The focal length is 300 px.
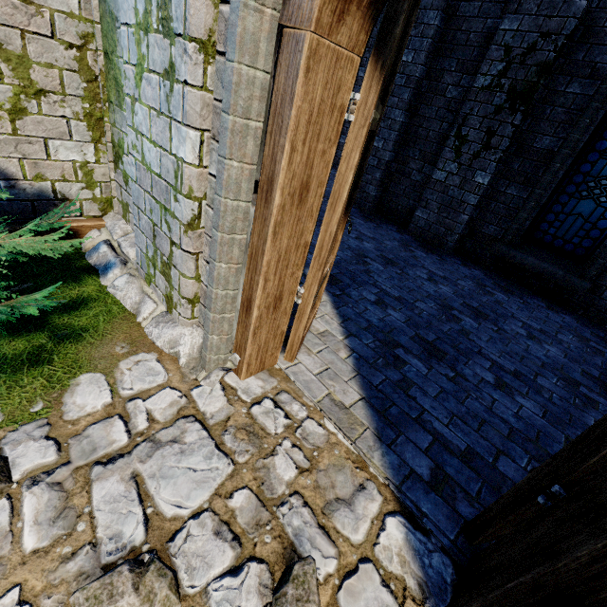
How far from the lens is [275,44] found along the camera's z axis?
4.38 feet

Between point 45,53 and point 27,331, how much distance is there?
2.29 m

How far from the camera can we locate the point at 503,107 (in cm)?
490

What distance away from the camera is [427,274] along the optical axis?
489 cm

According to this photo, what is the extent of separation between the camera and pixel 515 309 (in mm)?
4598

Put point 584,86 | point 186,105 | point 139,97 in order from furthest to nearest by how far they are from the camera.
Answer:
point 584,86 → point 139,97 → point 186,105

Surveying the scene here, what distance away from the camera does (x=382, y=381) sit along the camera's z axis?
2.62m

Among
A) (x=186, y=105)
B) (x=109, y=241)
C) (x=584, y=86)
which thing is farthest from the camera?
(x=584, y=86)

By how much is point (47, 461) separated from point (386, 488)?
75.9 inches

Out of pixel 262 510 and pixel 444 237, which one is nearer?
pixel 262 510

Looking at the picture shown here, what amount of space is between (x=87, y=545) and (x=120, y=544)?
0.47 ft

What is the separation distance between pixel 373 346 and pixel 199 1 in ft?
8.78

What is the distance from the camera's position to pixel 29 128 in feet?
8.79

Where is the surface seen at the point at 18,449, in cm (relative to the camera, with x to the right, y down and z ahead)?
(-155, 79, 165)

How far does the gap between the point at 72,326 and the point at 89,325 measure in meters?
0.11

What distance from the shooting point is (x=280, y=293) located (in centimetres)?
201

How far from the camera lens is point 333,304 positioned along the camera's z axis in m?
3.45

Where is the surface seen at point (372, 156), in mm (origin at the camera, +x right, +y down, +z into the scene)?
(1512, -3221, 6672)

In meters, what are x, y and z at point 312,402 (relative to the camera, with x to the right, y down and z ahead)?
(0.07, 0.75, 2.28)

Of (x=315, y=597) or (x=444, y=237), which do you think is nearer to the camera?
(x=315, y=597)

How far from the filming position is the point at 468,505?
1897mm

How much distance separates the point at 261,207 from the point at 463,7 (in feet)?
21.2

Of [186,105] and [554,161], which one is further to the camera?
[554,161]
